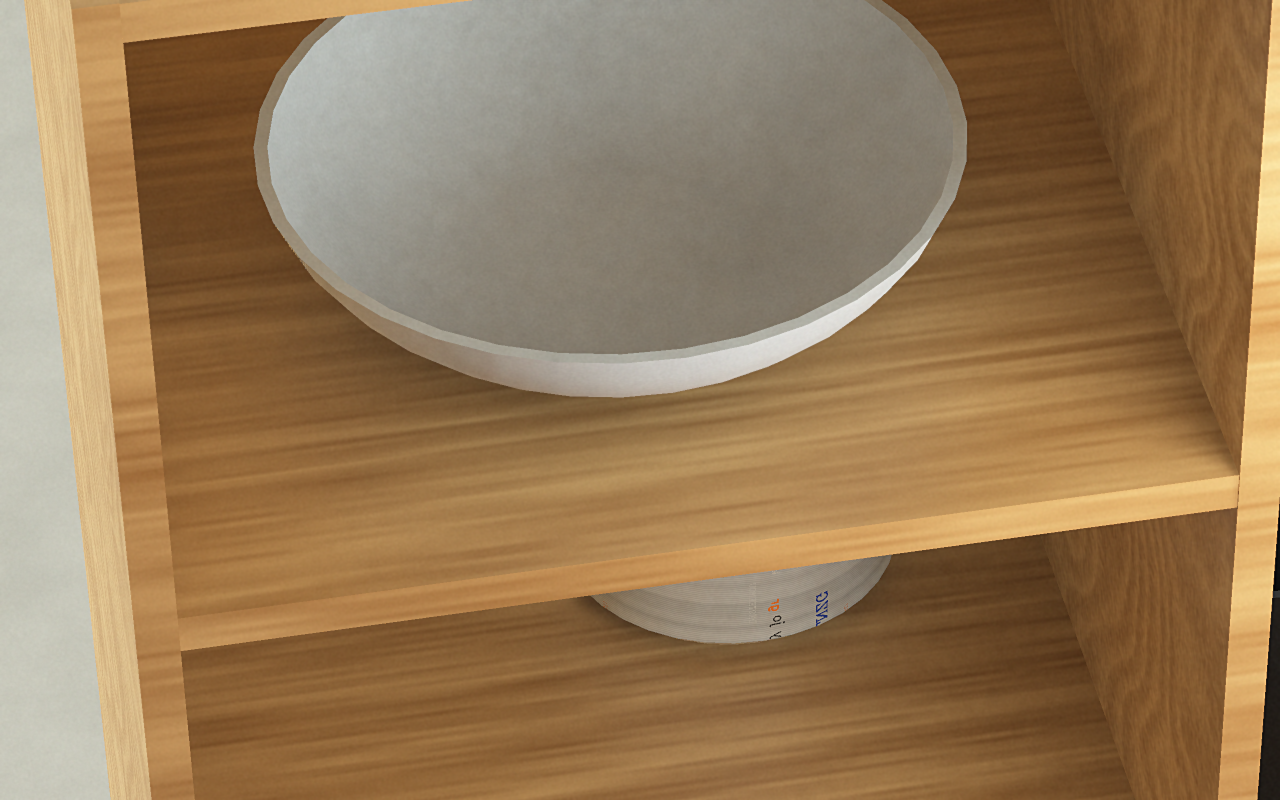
[request] Is the gap between the camera and the bowl at (x=611, y=180) smaller than 200 centimetres?
[reply] yes
[request] Depth estimate for the surface at (x=85, y=525), please. Measure in centimeters. No need to be exact. Spell it out.
[reply] one hundred forty-one centimetres
[request] In terms of distance from the camera, does the surface at (x=1271, y=657) exceed the surface at (x=802, y=413)?
[reply] yes
[request] Could you estimate how far the surface at (x=1169, y=254) is from the camera? Measure in centimeters. No need to be exact. Spell it out.
[reply] one hundred twenty-three centimetres
[request] Is distance camera to the surface at (x=751, y=156) smaller than 91 centimetres?
[reply] no
[request] For this image, determine the depth of the surface at (x=895, y=731). Measure in centimeters. No need to be exact. Spell it out.
[reply] one hundred thirty-six centimetres
